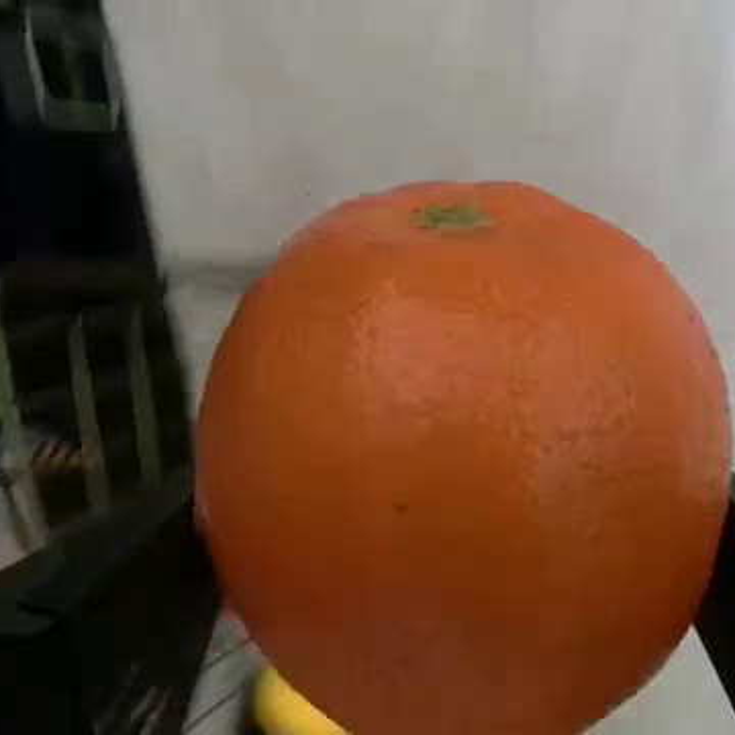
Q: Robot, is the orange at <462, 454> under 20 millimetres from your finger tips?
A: No
